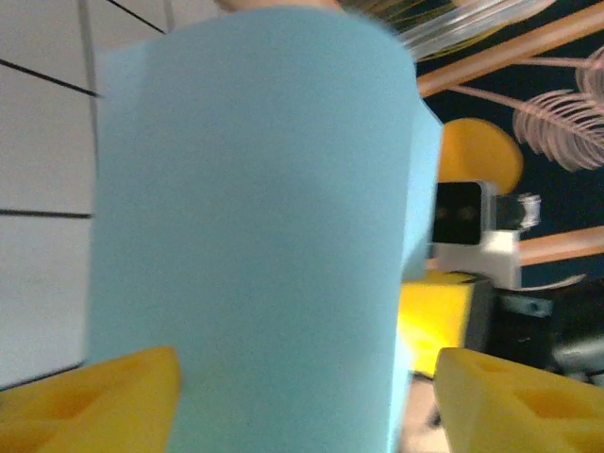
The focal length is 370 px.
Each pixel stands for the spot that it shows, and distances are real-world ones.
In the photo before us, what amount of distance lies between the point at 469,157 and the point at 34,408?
730 millimetres

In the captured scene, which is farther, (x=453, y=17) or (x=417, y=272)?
(x=453, y=17)

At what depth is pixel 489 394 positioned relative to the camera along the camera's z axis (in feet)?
0.226

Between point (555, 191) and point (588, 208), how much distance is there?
0.175 feet

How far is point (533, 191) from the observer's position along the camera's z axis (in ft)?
2.077

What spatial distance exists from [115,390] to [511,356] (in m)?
0.206

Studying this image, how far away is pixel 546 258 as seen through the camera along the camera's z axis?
0.621 meters

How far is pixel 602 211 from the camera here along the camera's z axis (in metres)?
0.587

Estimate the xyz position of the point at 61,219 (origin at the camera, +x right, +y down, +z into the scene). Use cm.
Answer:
(-16.0, -0.6, 24.9)

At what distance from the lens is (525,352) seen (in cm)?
20.2

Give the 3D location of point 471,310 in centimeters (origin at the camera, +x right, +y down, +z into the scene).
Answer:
(8.1, 3.9, 17.6)

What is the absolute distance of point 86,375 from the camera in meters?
0.074

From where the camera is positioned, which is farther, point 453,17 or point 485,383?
point 453,17

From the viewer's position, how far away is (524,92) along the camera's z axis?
645 mm

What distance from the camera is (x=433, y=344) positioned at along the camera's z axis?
0.558 feet

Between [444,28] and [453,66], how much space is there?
0.068 meters

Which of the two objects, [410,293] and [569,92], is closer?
[410,293]
